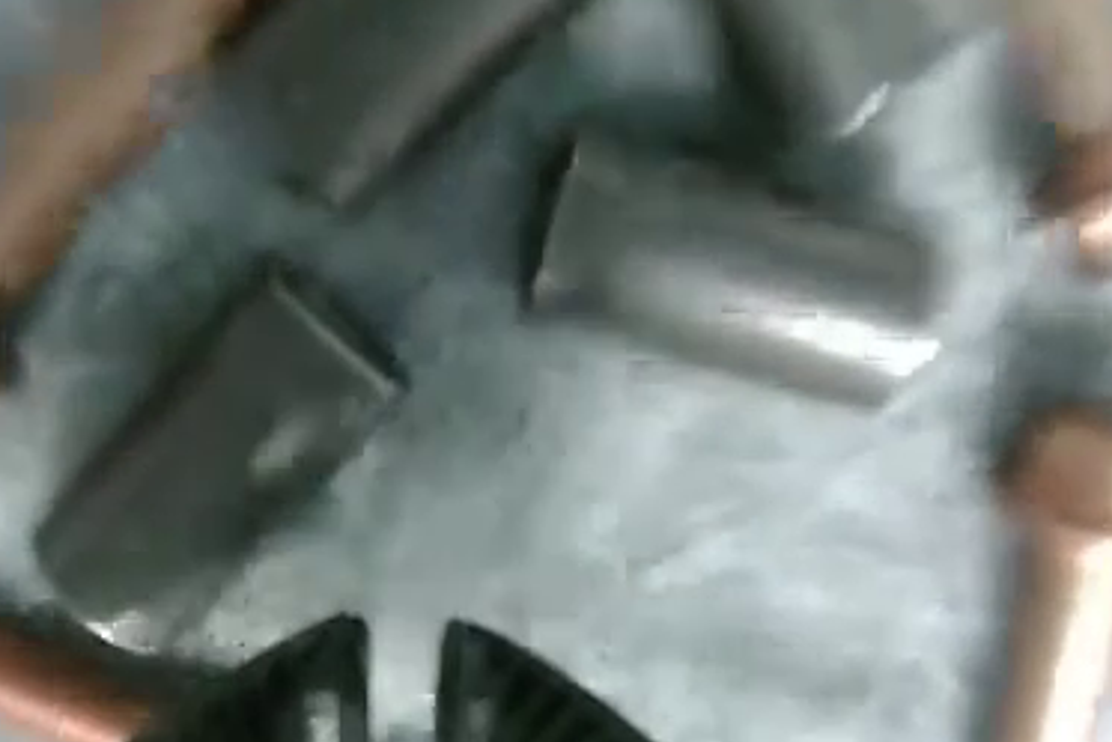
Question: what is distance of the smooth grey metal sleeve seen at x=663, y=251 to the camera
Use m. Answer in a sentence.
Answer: In camera coordinates, the smooth grey metal sleeve seen at x=663, y=251 has a depth of 0.117 metres.

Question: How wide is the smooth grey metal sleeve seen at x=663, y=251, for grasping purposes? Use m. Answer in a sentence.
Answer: The real-world width of the smooth grey metal sleeve seen at x=663, y=251 is close to 0.016 metres.

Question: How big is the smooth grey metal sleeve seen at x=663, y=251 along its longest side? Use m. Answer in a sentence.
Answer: Based on the photo, the length of the smooth grey metal sleeve seen at x=663, y=251 is estimated at 0.035 metres.

